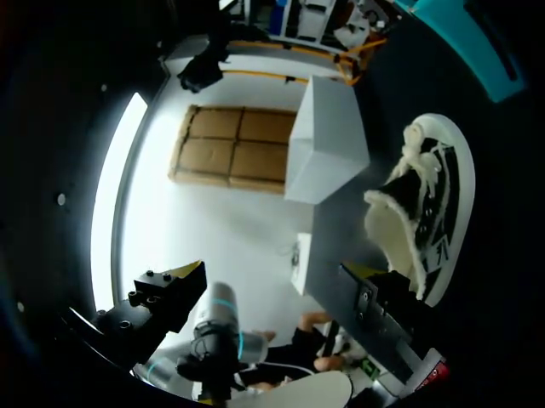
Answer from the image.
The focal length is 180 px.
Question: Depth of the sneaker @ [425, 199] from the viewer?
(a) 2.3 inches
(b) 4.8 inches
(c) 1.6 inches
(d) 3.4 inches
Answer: b

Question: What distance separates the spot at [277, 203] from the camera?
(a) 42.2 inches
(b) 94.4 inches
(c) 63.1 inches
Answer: c

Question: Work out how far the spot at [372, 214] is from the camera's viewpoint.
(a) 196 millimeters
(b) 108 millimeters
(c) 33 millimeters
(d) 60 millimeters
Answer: a

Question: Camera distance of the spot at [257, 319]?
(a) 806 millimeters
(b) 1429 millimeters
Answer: b

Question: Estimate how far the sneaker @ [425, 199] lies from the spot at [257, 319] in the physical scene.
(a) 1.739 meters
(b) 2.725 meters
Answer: a

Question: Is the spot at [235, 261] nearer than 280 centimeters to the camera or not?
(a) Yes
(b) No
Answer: a

